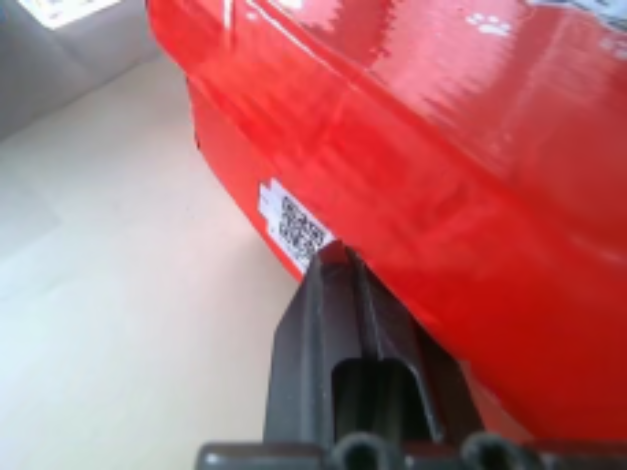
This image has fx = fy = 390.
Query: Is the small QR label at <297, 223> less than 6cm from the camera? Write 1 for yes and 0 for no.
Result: 0
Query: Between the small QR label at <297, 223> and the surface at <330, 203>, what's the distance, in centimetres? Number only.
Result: 2.7
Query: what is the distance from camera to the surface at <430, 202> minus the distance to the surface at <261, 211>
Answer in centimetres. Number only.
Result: -6.0
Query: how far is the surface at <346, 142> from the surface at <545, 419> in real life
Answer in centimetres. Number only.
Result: 5.8
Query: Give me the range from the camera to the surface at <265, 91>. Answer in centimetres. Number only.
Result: 8.0
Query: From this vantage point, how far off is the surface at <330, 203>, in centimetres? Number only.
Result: 7.9
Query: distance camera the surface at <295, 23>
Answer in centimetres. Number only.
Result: 7.1
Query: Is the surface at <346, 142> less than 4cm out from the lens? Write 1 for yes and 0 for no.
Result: 0
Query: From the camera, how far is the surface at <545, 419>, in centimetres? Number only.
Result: 6.4
